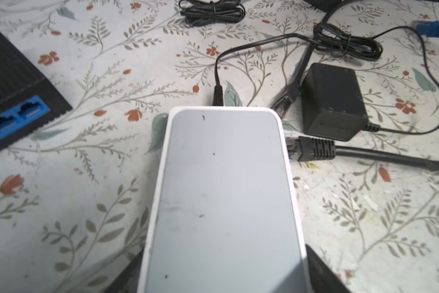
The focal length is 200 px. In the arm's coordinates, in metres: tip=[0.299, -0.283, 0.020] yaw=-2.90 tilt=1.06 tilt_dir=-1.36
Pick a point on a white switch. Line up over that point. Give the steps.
White switch: at (224, 197)
Going straight down, the gripper lands at: (223, 258)
Offset right in the image ≈ -0.001 m
Offset up in the image ≈ 0.023 m
Image right, in the arm's axes = (cos(yaw), sin(yaw)) = (cos(-2.90), sin(-2.90)) = (-0.971, -0.239)
Image up, in the arm's axes = (-sin(yaw), cos(yaw)) = (0.239, -0.971)
Move = offset right * image right + offset up * image up = -0.001 * (-0.971, -0.239) + 0.023 * (0.239, -0.971) = (0.006, -0.022) m
Goal = tip + move = (0.299, -0.283) + (0.006, -0.022) = (0.305, -0.305) m
Length of the move = sqrt(0.006^2 + (-0.022)^2) = 0.023 m
Lined up before moving (within 0.02 m)? 0.023 >= 0.02, so no
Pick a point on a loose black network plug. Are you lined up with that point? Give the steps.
Loose black network plug: at (311, 149)
Going straight down, the gripper lands at: (223, 258)
Offset right in the image ≈ 0.058 m
Offset up in the image ≈ 0.059 m
Image right, in the arm's axes = (cos(yaw), sin(yaw)) = (cos(-2.90), sin(-2.90)) = (-0.971, -0.239)
Image up, in the arm's axes = (-sin(yaw), cos(yaw)) = (0.239, -0.971)
Move = offset right * image right + offset up * image up = 0.058 * (-0.971, -0.239) + 0.059 * (0.239, -0.971) = (-0.042, -0.071) m
Goal = tip + move = (0.299, -0.283) + (-0.042, -0.071) = (0.257, -0.354) m
Length of the move = sqrt((-0.042)^2 + (-0.071)^2) = 0.082 m
Lined up (within 0.02 m)? 0.082 >= 0.02, so no
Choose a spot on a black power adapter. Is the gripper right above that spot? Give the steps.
Black power adapter: at (332, 100)
Going straight down, the gripper lands at: (223, 258)
Offset right in the image ≈ 0.074 m
Offset up in the image ≈ 0.087 m
Image right, in the arm's axes = (cos(yaw), sin(yaw)) = (cos(-2.90), sin(-2.90)) = (-0.971, -0.239)
Image up, in the arm's axes = (-sin(yaw), cos(yaw)) = (0.239, -0.971)
Move = offset right * image right + offset up * image up = 0.074 * (-0.971, -0.239) + 0.087 * (0.239, -0.971) = (-0.051, -0.102) m
Goal = tip + move = (0.299, -0.283) + (-0.051, -0.102) = (0.248, -0.385) m
Length of the move = sqrt((-0.051)^2 + (-0.102)^2) = 0.114 m
Lined up (within 0.02 m)? 0.114 >= 0.02, so no
